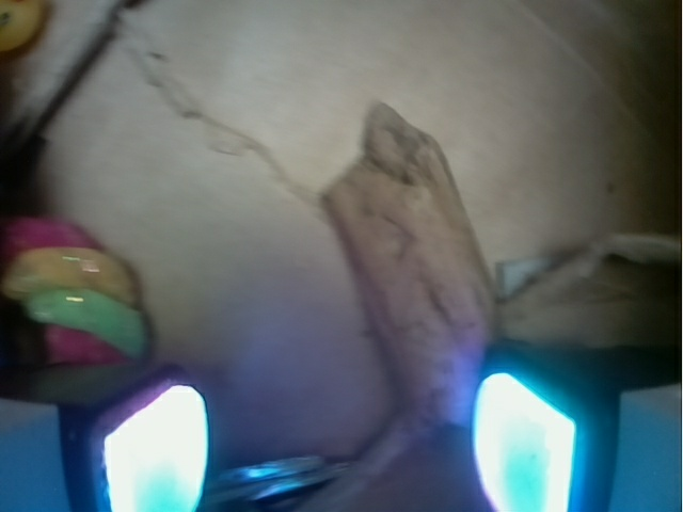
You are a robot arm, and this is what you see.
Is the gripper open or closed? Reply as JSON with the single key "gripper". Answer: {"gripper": "open"}
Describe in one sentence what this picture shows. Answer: A blurry close-up from a gripper camera shows a rough brown piece resembling bark or wood on a pale surface, with a shiny pink, yellow and green item at the left and two brightly glowing gripper fingertips at the bottom.
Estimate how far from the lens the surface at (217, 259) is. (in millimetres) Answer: 92 mm
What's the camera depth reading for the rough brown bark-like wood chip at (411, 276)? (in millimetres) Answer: 89 mm
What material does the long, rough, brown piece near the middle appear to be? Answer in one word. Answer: Wood
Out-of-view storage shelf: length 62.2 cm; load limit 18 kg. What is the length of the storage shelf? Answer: 62.2 cm
